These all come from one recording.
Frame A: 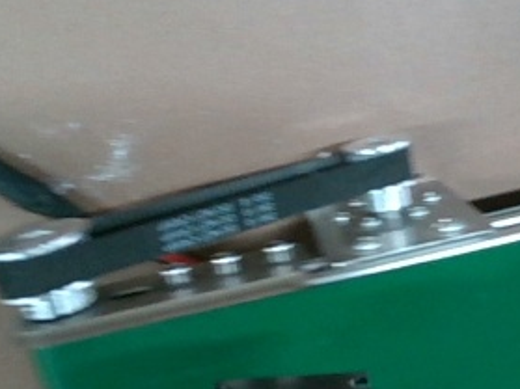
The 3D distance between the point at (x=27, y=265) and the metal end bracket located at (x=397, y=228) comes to 10.5 centimetres.
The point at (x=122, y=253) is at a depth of 19.8 centimetres.
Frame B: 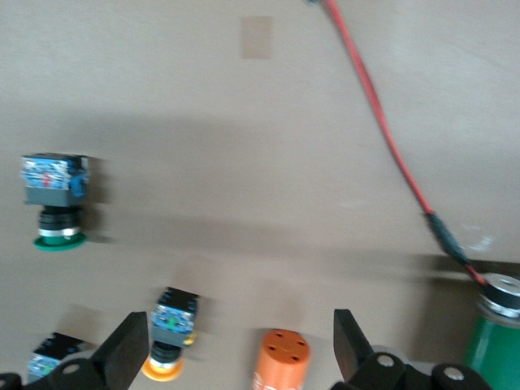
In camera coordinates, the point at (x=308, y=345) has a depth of 29.5 centimetres.
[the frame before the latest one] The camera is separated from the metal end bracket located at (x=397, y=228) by 21.8 centimetres.
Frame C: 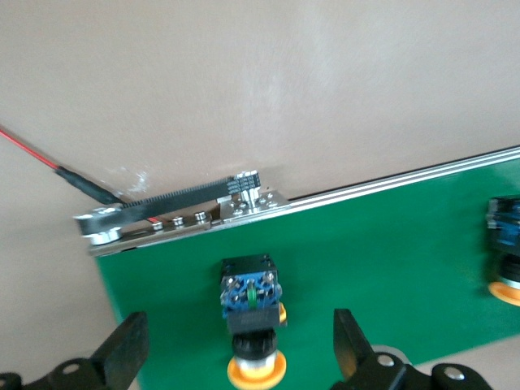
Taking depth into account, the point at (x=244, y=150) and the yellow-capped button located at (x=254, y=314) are 13.7 centimetres apart.
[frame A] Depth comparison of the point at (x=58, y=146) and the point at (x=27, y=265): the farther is the point at (x=58, y=146).
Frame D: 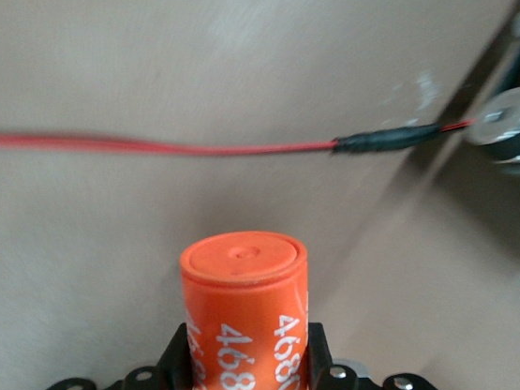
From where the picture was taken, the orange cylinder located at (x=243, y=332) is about 11.9 centimetres away.
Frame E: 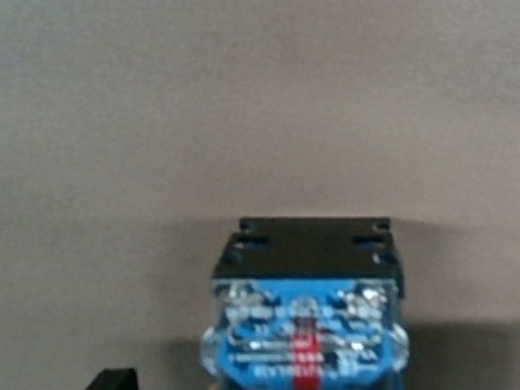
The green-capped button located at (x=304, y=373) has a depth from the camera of 12.5 centimetres.
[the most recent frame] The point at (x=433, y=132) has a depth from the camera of 13.8 centimetres.
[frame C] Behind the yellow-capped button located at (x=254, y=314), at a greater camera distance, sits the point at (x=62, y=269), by 7.7 centimetres.
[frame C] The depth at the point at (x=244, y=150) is 26.7 centimetres.
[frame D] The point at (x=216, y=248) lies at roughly 14.5 centimetres from the camera.
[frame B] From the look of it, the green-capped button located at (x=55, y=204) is 25.1 centimetres from the camera.
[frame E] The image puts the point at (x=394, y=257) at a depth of 13.1 centimetres.
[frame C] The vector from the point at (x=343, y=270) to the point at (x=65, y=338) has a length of 24.6 centimetres.
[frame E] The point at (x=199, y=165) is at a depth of 14.7 centimetres.
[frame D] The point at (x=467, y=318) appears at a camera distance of 22.5 centimetres.
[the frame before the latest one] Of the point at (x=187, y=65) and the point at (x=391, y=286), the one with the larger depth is the point at (x=391, y=286).
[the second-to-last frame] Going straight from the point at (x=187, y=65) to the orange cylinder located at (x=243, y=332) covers 12.1 centimetres.
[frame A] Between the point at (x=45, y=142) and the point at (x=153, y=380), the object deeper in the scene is the point at (x=45, y=142).
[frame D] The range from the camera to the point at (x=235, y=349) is 12.1 centimetres.
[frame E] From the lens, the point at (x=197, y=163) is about 14.7 centimetres away.
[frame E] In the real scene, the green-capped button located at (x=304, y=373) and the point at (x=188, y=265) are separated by 4.1 centimetres, point to point.
